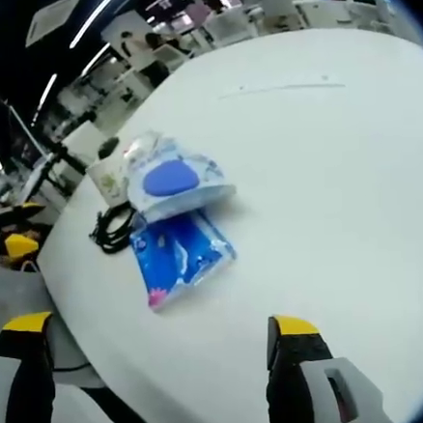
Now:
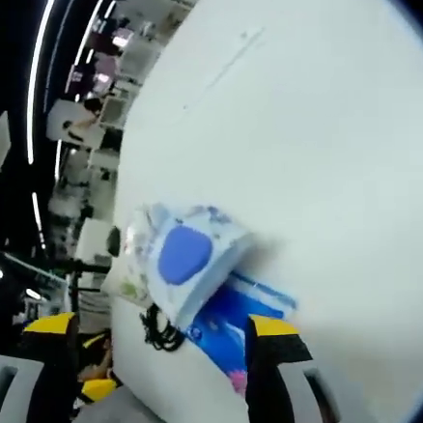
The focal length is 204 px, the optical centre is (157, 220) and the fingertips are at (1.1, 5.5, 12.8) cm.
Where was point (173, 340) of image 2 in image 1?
[114, 244]
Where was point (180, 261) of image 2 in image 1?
[164, 181]
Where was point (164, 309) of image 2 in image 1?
[135, 205]
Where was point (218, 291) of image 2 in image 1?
[181, 215]
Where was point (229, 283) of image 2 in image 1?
[192, 216]
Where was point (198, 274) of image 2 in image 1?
[174, 195]
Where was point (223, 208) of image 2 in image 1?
[222, 167]
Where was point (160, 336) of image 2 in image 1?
[107, 236]
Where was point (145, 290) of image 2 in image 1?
[121, 189]
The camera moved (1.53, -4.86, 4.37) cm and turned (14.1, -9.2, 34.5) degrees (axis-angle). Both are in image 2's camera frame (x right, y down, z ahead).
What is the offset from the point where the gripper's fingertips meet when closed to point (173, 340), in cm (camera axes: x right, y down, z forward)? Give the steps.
In image 1: (114, 244)
Lens distortion: too large to triangulate
Estimated depth ≈ 26.5 cm
Right of the camera ≈ 2.4 cm
Down from the camera ≈ 17.8 cm
From the fingertips = (right, down, depth) - fingertips = (2.4, 17.8, 26.5) - (1.1, 5.5, 12.8) = (1.3, 12.3, 13.7) cm
Is that point where the fingertips would close? no
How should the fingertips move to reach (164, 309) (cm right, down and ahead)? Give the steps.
In image 1: (135, 205)
Lens distortion: too large to triangulate
Estimated depth ≈ 19.6 cm
Right of the camera ≈ 0.8 cm
Down from the camera ≈ 9.2 cm
From the fingertips = (right, down, depth) - fingertips = (0.8, 9.2, 19.6) - (1.1, 5.5, 12.8) = (-0.3, 3.7, 6.8) cm
Is that point where the fingertips would close? no
